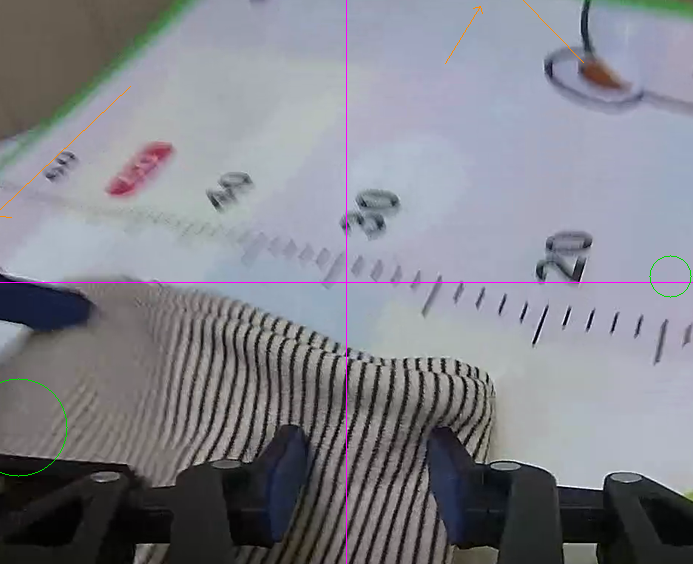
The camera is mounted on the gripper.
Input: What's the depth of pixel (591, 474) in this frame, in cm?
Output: Around 15.2 cm.
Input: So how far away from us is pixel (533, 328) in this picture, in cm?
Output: Around 20.1 cm.
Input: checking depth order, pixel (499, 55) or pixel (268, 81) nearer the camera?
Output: Pixel (499, 55).
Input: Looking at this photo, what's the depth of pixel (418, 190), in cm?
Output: Around 27.4 cm.
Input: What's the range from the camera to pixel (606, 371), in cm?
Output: Around 17.7 cm.
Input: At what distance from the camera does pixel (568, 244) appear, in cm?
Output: Around 22.5 cm.
